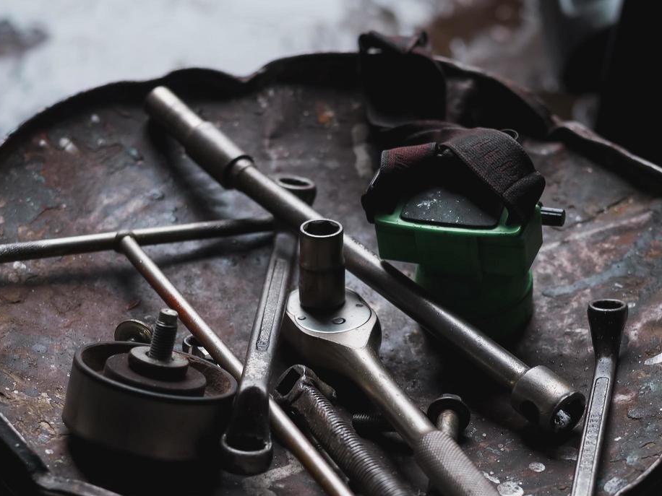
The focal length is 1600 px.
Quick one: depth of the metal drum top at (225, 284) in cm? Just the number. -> 86.4
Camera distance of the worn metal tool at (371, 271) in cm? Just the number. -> 82.4
